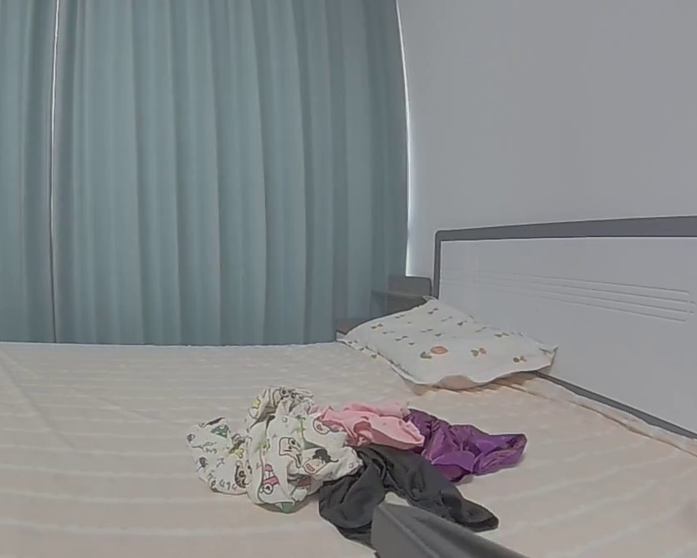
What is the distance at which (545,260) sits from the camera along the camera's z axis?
4.412 feet

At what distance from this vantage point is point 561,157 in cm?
130.2

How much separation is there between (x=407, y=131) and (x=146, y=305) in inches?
60.42

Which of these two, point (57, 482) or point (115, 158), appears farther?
point (115, 158)

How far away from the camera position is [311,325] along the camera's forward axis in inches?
83.88

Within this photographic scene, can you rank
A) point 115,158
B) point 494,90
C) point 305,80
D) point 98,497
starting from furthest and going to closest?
point 305,80 → point 115,158 → point 494,90 → point 98,497

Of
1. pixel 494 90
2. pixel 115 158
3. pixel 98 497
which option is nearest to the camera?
pixel 98 497

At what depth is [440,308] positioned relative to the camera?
1748mm

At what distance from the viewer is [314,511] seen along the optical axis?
580mm

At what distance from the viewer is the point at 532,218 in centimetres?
142.8

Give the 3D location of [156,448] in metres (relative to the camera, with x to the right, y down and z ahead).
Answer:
(-0.329, 0.311, 0.694)

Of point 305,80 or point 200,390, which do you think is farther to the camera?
point 305,80

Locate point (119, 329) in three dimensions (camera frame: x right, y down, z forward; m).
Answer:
(-1.032, 0.234, 1.790)

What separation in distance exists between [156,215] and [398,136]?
1248 mm

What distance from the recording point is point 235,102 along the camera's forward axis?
6.285ft

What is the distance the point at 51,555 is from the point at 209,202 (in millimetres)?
1715

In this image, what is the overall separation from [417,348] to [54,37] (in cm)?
206.1

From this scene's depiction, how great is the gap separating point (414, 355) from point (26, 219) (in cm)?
173.1

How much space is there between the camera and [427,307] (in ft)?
5.900

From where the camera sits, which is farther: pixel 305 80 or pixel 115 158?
pixel 305 80

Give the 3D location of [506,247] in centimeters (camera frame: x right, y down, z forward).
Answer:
(53.2, -10.4, 151.8)

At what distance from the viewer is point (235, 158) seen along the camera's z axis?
1.934 metres

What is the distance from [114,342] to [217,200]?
827 mm
